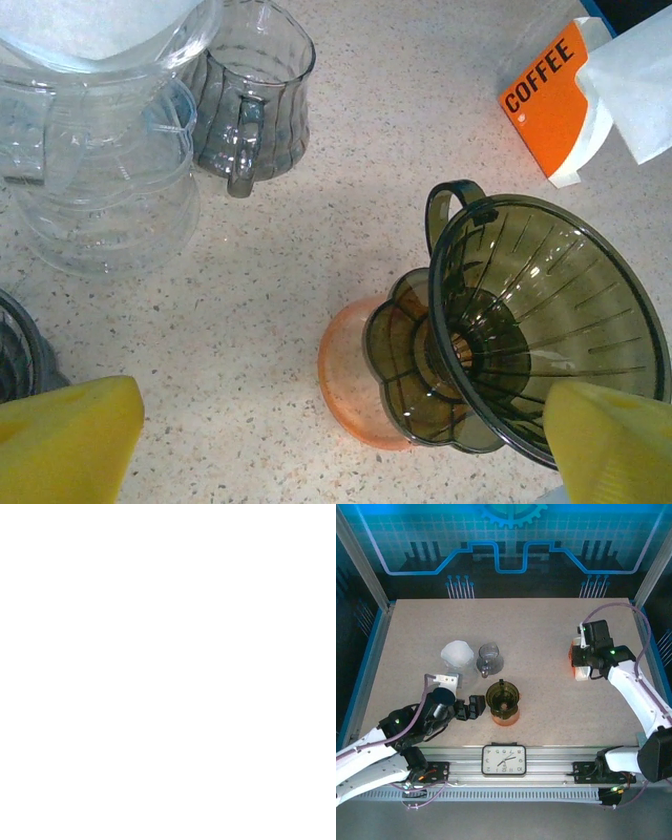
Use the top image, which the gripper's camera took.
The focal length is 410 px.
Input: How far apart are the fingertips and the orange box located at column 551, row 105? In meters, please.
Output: 0.447m
